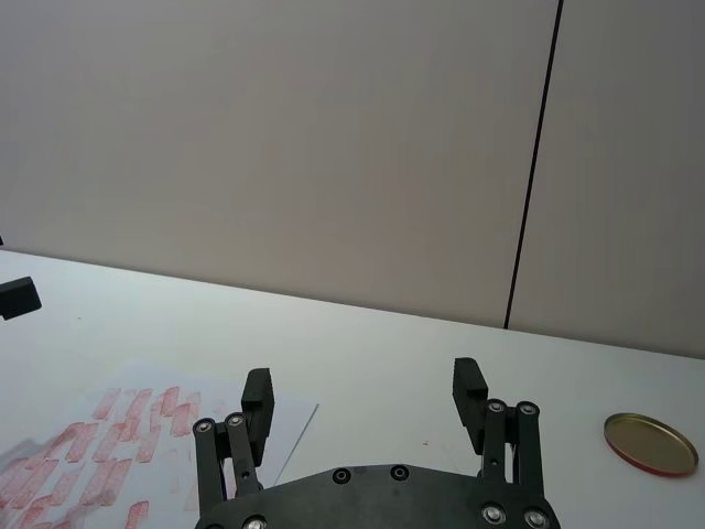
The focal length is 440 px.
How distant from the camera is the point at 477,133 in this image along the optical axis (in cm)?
45.8

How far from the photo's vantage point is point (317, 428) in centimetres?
37.5

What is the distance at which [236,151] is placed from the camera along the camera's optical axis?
1.792ft

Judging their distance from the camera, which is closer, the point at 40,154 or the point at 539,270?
the point at 539,270

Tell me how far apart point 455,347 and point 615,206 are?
0.22m

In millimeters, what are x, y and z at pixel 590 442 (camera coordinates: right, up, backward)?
(202, -149, -361)

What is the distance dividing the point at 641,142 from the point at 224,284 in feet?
1.75

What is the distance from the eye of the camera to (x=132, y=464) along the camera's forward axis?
0.34 m

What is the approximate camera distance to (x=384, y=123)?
18.97 inches

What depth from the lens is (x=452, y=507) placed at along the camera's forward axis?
0.311 feet

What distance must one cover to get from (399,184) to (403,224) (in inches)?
1.89

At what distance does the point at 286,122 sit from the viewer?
1.684ft

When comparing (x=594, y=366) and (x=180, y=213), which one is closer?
(x=594, y=366)

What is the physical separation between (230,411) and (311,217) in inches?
10.15

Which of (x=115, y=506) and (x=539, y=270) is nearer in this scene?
(x=115, y=506)

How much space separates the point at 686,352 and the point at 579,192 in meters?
0.22

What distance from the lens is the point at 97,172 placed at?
621 mm

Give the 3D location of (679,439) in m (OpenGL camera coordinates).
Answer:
(0.274, -0.145, -0.358)

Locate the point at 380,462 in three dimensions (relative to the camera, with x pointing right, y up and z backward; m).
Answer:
(0.024, -0.157, -0.343)

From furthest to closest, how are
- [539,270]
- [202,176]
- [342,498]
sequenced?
[202,176] > [539,270] > [342,498]

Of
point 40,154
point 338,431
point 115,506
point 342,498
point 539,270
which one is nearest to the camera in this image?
point 342,498

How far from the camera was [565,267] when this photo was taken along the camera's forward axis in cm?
48.2

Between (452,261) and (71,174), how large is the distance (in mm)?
563
